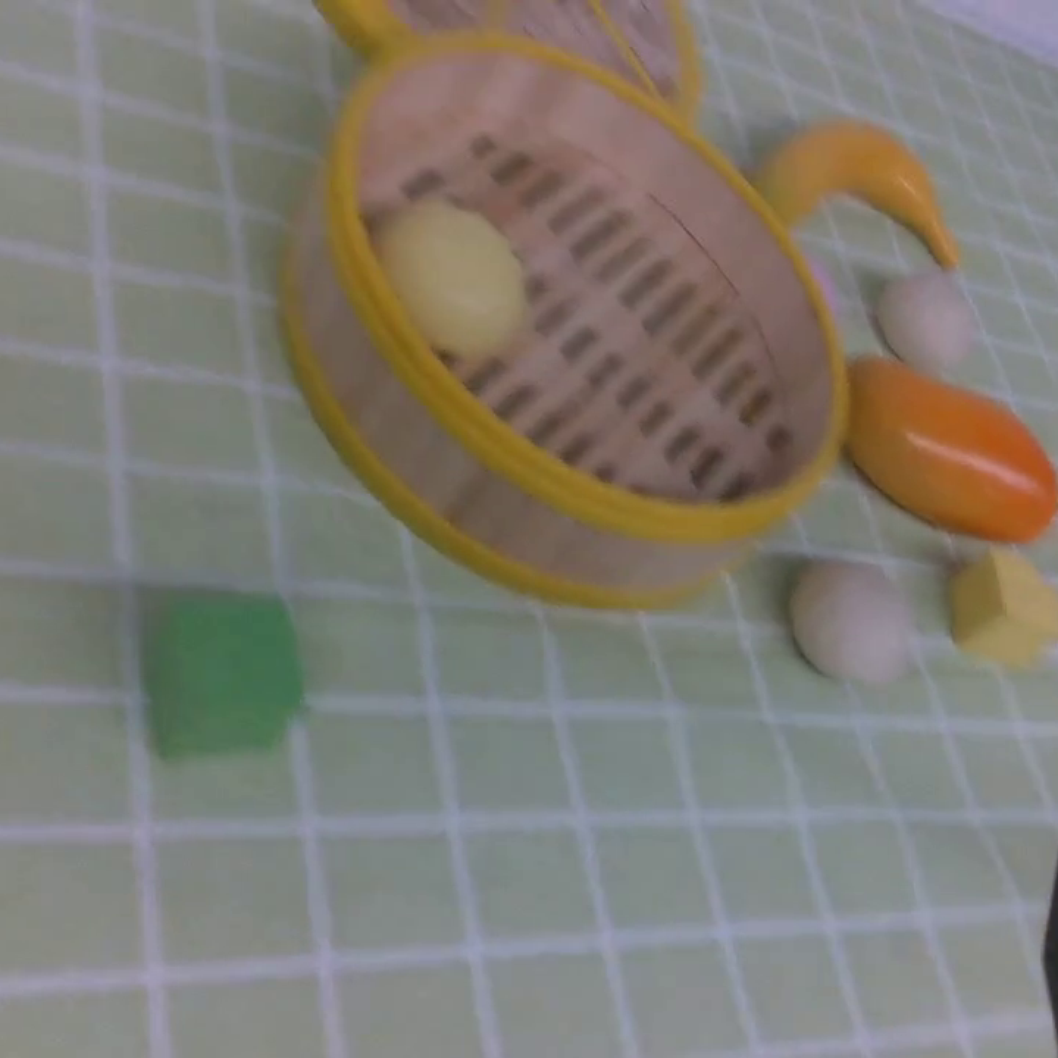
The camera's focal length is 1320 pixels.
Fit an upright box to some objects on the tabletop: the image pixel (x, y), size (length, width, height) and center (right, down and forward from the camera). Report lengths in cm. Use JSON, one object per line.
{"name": "green block", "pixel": [222, 673], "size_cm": [4.0, 3.9, 3.4], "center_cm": [-9.5, 4.7, 40.7]}

